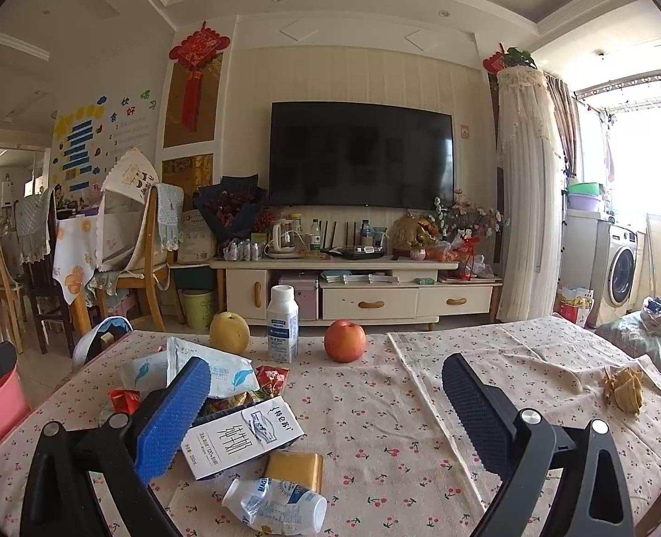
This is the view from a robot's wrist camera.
Query: Depth estimate for the white milk carton at (244, 435), please.
Result: 0.248 m or so.
Query: Work out whether the upright white bottle at (283, 324) or the yellow packet at (294, 470) is the more distant one.
Result: The more distant is the upright white bottle.
Query: Can you tell how far the crushed plastic bottle at (276, 507) is from the camera?
Result: Approximately 0.181 m.
Query: distance from camera to point (334, 387)?
Result: 0.418 m from the camera.
Query: what depth is the yellow pear at (230, 332) at
Result: Roughly 0.495 m from the viewpoint.
Query: Along the viewing direction, how far away is point (372, 124)?
Result: Point (372, 124) sits about 1.664 m away.
Query: Could you figure out which of the TV cabinet at (359, 297) and the red apple at (345, 340) is farther away?
Result: The more distant is the TV cabinet.
Query: Point (409, 509) — depth?
Result: I'd estimate 0.189 m.
